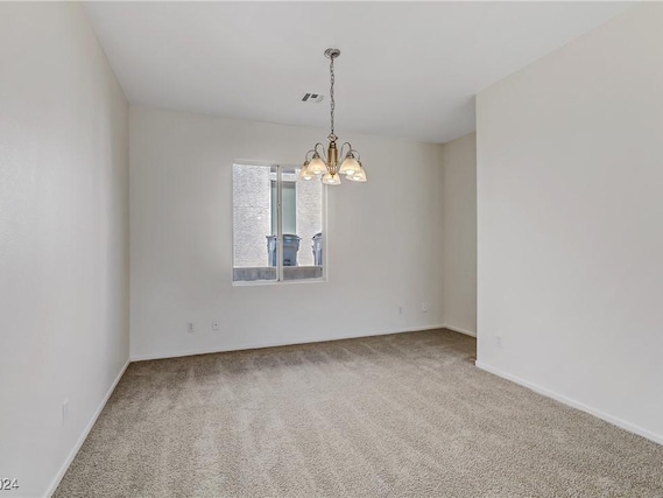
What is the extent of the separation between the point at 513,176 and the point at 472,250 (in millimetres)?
1919

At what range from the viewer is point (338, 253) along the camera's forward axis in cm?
501

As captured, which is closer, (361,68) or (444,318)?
(361,68)

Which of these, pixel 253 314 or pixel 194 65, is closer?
pixel 194 65

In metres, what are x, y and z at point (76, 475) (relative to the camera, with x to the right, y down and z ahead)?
(-1.39, 1.23, 1.98)

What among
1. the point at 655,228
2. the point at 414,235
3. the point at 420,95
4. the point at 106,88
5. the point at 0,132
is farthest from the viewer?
the point at 414,235

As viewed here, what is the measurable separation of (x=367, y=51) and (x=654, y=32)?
1.86 metres

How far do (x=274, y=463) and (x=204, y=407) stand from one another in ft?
3.25

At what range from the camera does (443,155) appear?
5677mm

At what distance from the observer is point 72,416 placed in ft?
7.02

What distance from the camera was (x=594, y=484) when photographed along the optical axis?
1.95 m

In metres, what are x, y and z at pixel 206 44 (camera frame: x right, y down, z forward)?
(-0.96, -1.56, 2.80)

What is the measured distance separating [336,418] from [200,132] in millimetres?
3463

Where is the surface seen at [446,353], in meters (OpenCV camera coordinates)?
(1.34, 1.22, 4.31)

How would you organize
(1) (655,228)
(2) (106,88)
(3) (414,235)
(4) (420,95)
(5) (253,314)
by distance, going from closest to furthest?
(1) (655,228) < (2) (106,88) < (4) (420,95) < (5) (253,314) < (3) (414,235)

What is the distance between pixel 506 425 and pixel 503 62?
2880 millimetres

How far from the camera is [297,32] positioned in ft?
8.70

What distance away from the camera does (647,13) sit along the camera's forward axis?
94.4 inches

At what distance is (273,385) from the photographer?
333 cm

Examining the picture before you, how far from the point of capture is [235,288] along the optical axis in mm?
4479

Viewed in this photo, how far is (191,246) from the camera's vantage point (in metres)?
4.29

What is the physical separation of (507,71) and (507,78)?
108mm

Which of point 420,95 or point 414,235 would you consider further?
point 414,235
